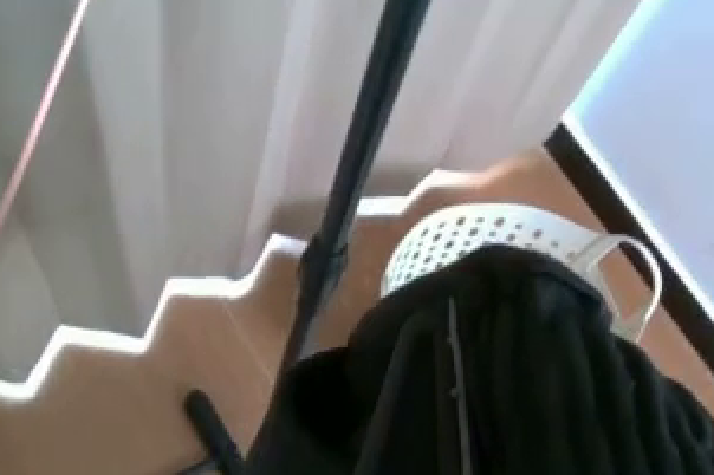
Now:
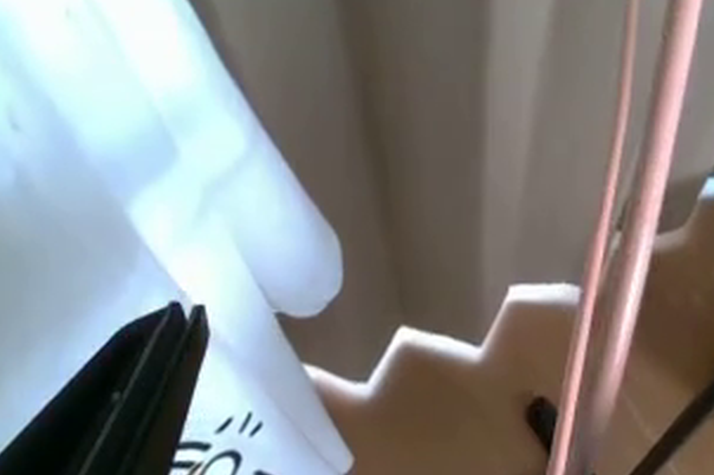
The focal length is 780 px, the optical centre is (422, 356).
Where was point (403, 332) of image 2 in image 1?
[63, 330]
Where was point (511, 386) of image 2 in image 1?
[174, 377]
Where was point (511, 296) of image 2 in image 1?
[169, 290]
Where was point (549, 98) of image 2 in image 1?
[185, 122]
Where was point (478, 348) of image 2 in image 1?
[142, 342]
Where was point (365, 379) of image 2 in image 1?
[23, 378]
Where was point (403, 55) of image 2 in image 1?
[19, 77]
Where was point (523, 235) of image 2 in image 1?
[181, 240]
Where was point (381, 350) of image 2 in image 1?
[41, 349]
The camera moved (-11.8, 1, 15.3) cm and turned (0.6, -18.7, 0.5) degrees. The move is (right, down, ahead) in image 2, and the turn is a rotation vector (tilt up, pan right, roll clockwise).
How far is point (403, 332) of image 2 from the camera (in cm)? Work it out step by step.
In image 1: (63, 330)
Lens distortion: small
With the camera's turn undone = (63, 330) rotated by (-0.6, 18.7, -0.5) degrees = (340, 342)
Shift in x = 340 - 403 = -63 px
Pixels from centre = 340 - 422 = -82 px
Depth = (focal length * move right - pixels from centre * move ahead) / shift = (780 * (-11.8) - (-82) * 15.3) / (-63) = (-9204 - (-1254.6)) / (-63) = -7949.4 / (-63) = 126.2 cm
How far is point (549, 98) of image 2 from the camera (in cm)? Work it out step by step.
In image 1: (185, 122)
Lens distortion: small
With the camera's turn undone = (185, 122) rotated by (-0.6, 18.7, -0.5) degrees = (445, 142)
Shift in x = 445 - 549 = -104 px
Pixels from centre = 445 - 422 = 23 px
Depth = (focal length * move right - pixels from centre * move ahead) / shift = (780 * (-11.8) - 23 * 15.3) / (-104) = (-9204 - 351.9) / (-104) = -9555.9 / (-104) = 91.9 cm
